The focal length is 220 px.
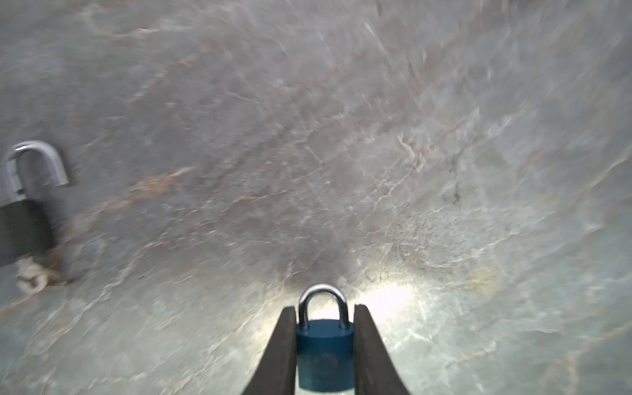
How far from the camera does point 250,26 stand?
0.131 m

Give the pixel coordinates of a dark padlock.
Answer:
(24, 225)

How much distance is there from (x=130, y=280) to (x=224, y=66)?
13.3 cm

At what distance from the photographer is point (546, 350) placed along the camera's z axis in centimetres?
13.7

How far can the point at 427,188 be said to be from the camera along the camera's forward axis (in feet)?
0.441

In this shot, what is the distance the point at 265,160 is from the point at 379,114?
7.3 centimetres

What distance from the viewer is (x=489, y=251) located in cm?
13.5

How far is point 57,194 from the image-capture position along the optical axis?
0.132m

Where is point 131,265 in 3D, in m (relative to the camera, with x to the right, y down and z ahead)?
(-0.114, 0.040, 0.133)

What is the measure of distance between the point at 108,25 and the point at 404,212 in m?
0.204

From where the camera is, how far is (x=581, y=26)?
0.133 meters

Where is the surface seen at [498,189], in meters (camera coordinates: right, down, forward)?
(0.109, -0.003, 0.135)

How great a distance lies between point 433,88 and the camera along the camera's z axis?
13.3cm

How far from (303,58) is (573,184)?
0.587 feet

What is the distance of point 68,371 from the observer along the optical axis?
0.441ft

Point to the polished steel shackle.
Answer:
(324, 289)

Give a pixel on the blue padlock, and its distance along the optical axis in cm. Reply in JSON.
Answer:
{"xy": [325, 355], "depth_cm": 8.1}
